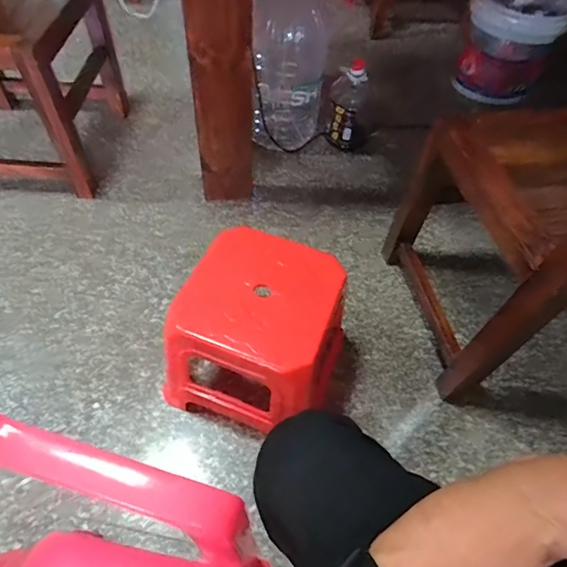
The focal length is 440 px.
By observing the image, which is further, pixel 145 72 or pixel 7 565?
pixel 145 72

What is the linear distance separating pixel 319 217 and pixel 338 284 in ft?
1.595

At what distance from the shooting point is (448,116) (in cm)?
172.9

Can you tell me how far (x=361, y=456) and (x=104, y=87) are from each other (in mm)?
1348

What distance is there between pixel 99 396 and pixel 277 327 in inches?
17.12

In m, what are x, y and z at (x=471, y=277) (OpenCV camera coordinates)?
(0.473, -0.014, 1.095)

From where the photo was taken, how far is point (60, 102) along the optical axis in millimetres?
975

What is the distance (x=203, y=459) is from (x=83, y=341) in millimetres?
366

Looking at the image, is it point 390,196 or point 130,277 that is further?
point 390,196

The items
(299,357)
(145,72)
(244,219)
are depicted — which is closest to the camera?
(299,357)

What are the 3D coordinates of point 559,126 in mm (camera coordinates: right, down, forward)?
(656, -372, 1034)

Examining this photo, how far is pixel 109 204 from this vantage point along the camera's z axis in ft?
3.872

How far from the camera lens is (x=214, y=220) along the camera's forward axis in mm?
1163

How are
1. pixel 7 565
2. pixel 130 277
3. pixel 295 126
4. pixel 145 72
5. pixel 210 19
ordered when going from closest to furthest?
pixel 7 565 < pixel 210 19 < pixel 130 277 < pixel 295 126 < pixel 145 72

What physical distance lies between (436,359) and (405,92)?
1217mm

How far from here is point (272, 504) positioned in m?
0.381

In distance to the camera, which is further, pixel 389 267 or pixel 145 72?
pixel 145 72

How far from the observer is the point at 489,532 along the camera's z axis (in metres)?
0.290

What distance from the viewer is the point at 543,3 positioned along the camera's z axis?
4.652ft

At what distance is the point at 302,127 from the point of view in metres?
1.386

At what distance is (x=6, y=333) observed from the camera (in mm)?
938

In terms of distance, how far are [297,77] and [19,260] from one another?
0.983 meters

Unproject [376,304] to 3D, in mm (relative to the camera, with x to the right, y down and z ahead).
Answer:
(218, 50, 1022)
